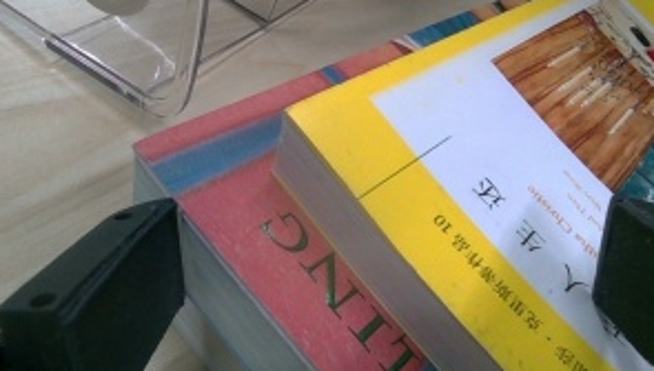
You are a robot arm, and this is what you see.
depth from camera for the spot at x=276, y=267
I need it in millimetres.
about 93 millimeters
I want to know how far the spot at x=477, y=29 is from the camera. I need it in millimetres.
about 136 millimeters
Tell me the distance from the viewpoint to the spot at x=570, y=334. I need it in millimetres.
about 91 millimeters
